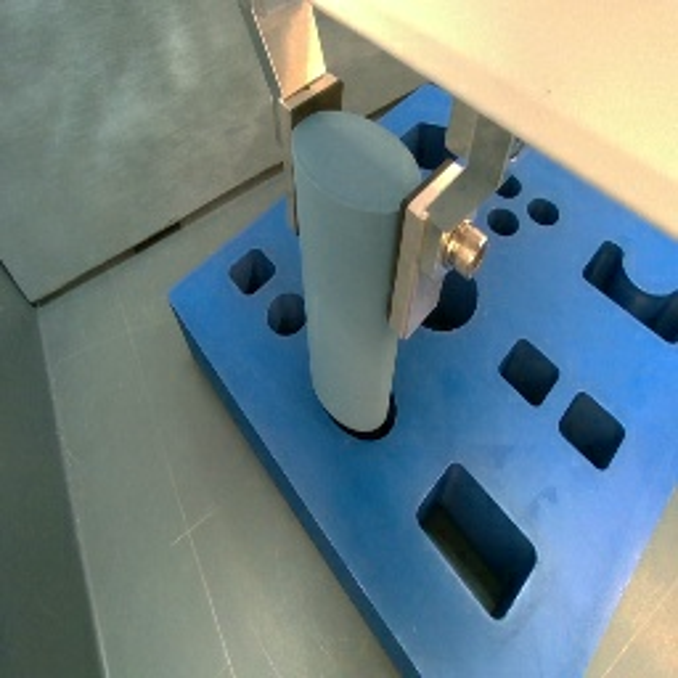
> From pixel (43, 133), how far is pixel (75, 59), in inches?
Around 1.8 inches.
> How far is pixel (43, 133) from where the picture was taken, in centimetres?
Around 29.0 centimetres.
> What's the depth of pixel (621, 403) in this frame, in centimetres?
Around 19.2 centimetres.
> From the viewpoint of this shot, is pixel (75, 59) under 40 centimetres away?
Yes.
